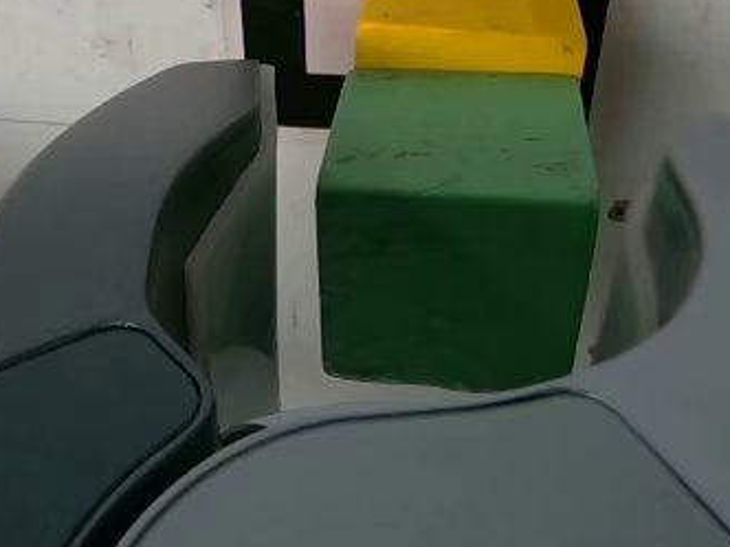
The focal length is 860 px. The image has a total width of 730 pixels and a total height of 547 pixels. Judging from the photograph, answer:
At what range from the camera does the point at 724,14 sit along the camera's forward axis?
0.22 meters

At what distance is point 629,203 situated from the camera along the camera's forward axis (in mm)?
261

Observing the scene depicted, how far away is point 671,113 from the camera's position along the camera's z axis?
24.2 centimetres

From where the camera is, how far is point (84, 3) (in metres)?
0.23

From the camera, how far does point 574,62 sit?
0.15 m

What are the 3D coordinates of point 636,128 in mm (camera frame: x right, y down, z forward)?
(74, -41, 246)

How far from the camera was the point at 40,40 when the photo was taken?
0.24m

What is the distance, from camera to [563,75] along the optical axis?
0.15m

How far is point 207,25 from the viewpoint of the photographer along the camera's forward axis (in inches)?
9.28

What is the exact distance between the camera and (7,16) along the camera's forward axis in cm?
23.9
